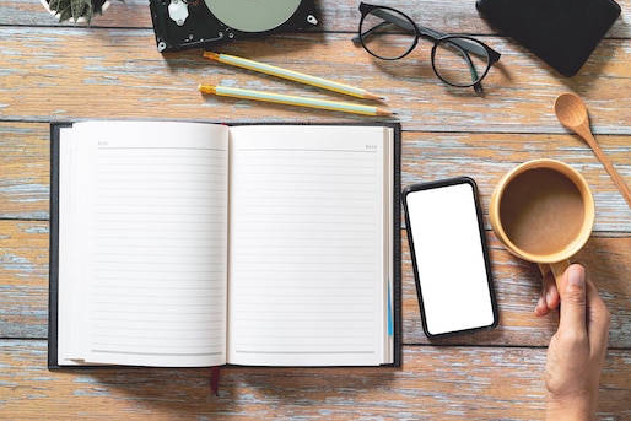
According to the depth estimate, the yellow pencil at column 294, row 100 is 109.3 cm from the camera.
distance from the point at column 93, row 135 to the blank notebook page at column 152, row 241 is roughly 11.2 cm
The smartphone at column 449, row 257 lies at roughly 108.6 cm from the camera.
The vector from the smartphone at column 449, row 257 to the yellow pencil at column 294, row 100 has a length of 21.3 cm.
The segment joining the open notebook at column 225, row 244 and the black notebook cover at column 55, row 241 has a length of 16.4 cm.
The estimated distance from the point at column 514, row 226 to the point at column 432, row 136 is 12.7 cm.
